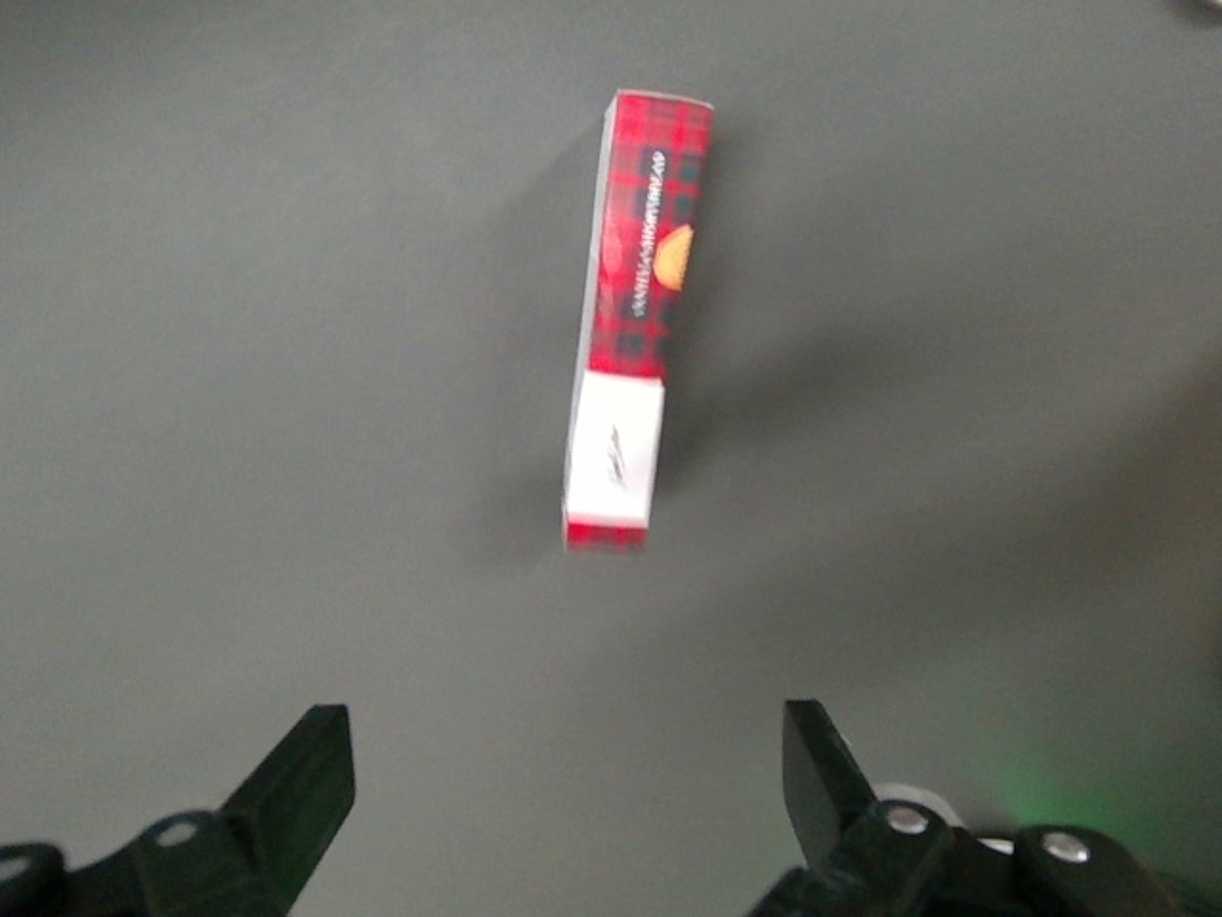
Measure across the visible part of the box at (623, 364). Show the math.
Physical size ≈ 20.6 cm
Opposite edges: (598, 545), (662, 95)
Size in pixels = sqrt((662 - 598)^2 + (545 - 95)^2) = 455 px
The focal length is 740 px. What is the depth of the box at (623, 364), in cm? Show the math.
Depth = focal length * physical size / size in pixels = 740 * 20.6 / 455 = 33.5 cm
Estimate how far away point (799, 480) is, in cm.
48.0
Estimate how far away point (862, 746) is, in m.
0.565
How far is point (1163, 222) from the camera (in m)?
0.437
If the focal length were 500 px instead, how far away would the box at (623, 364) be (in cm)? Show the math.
Depth = focal length * physical size / size in pixels = 500 * 20.6 / 455 = 22.6 cm
